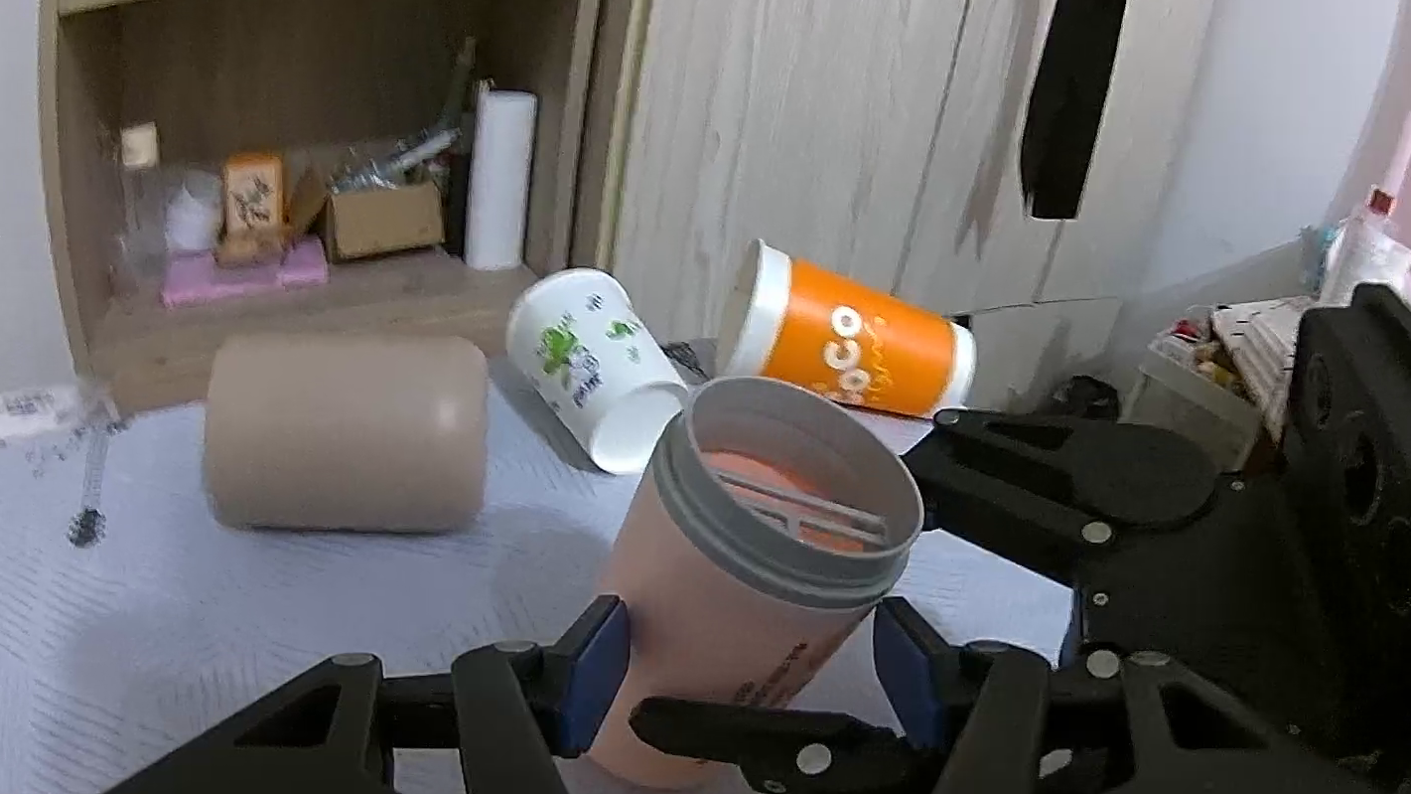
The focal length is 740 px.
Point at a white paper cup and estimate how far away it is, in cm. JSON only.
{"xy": [578, 338], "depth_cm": 32.2}
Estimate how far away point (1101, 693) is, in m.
0.089
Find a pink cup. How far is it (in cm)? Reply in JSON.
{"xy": [749, 585], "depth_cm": 13.4}
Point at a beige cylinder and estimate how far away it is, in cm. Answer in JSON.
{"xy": [325, 432], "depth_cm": 22.9}
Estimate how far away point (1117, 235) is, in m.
1.196
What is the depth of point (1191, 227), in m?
1.210
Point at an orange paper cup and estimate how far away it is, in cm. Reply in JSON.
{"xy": [804, 325], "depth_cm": 38.2}
